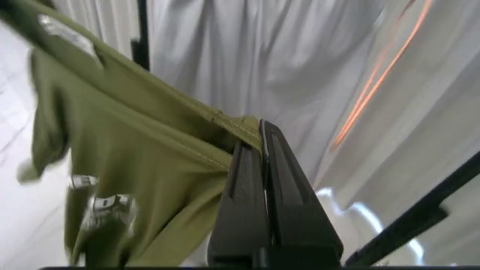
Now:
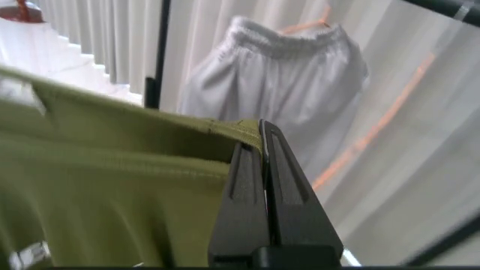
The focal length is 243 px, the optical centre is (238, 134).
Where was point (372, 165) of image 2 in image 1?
[379, 114]
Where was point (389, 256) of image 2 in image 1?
[400, 205]
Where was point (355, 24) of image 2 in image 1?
out of view
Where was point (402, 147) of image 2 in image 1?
[410, 91]
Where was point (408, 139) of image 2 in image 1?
[416, 82]
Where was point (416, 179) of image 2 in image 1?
[426, 124]
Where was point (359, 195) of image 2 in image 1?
[367, 147]
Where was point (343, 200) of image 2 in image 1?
[350, 155]
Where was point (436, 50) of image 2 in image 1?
out of view
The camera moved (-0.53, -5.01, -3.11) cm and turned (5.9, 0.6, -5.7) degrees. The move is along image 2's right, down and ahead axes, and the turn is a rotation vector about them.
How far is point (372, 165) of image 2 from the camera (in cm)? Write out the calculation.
Match in image 1: (379, 114)
Lens distortion: small
Corrected for the turn = (379, 114) rotated by (-5.9, -0.6, 5.7) degrees = (376, 153)
Disparity in y = 153 - 165 = -12 px
Pixels from centre = 153 - 134 = 19 px
Depth = (focal length * move down - pixels from centre * move ahead) / disparity = (243 * (-5.01) - 19 * (-3.11)) / (-12) = (-1217.43 - (-59.09)) / (-12) = -1158.34 / (-12) = 96.5 cm
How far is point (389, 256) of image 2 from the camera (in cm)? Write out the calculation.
Match in image 1: (400, 205)
Lens distortion: small
Corrected for the turn = (400, 205) rotated by (-5.9, -0.6, 5.7) degrees = (393, 249)
Disparity in y = 249 - 256 = -7 px, too small to triangulate
Depth ≈ 106.3 cm
